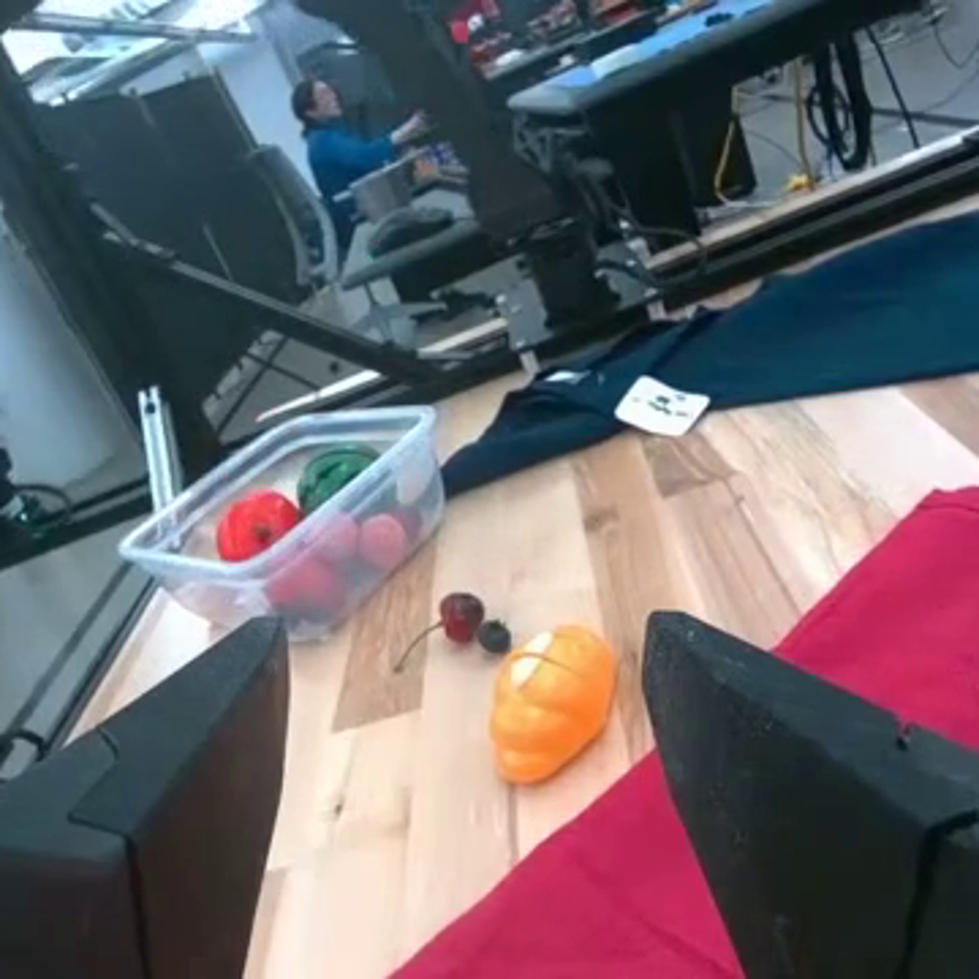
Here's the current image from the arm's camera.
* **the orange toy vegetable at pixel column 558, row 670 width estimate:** 44 millimeters
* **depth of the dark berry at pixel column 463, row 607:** 424 millimeters
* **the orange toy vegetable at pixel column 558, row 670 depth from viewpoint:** 331 millimeters
